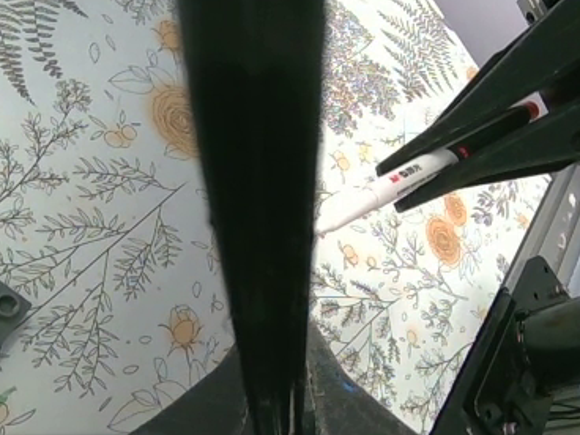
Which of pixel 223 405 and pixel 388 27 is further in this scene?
pixel 388 27

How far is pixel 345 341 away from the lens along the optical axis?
355mm

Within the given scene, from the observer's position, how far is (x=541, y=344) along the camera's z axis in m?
0.445

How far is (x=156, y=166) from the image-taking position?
318mm

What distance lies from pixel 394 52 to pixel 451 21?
17.9 cm

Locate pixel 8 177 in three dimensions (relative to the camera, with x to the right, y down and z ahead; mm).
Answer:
(-120, -17, 265)

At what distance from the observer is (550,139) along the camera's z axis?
214 mm

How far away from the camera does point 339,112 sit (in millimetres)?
440

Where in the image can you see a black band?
(249, 112)

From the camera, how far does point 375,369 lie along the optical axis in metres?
0.362

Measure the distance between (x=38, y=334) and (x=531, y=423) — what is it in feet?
1.144

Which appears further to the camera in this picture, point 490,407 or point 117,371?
point 490,407

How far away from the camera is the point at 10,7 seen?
0.300m

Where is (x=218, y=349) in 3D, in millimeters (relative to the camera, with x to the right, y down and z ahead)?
(-35, 64, 298)

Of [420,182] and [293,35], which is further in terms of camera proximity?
[420,182]

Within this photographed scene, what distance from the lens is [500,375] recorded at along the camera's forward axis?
43.0 cm

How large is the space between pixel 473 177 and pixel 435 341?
201 mm

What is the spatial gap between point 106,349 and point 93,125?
0.111 m
